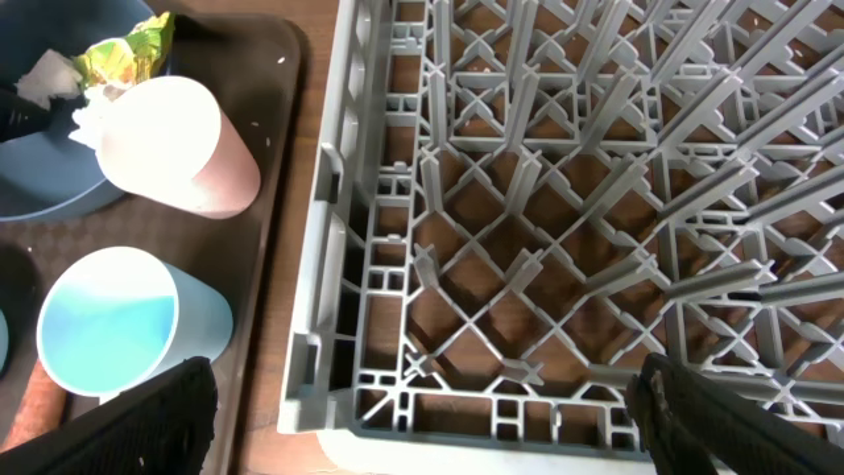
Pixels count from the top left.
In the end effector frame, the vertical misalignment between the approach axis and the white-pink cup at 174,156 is 0.005m up.
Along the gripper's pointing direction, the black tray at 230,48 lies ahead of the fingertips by 0.328m.
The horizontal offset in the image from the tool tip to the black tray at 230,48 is 0.164m to the left.
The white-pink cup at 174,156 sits 0.270m from the camera.
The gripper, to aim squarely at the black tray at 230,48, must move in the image up.
